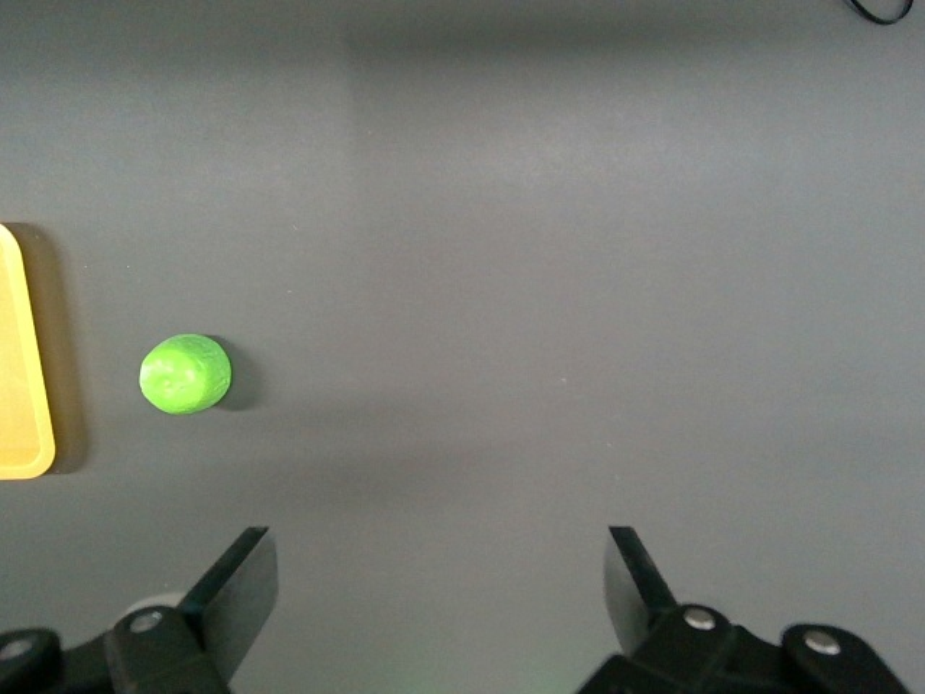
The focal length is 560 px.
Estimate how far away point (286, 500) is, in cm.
60.7
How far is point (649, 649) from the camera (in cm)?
9.8
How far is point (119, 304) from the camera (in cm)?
56.7
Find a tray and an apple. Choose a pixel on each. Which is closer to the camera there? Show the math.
Tray: at (22, 434), depth ≈ 59.4 cm
Apple: at (184, 373), depth ≈ 51.4 cm
Depths: 51.4 < 59.4
Answer: apple
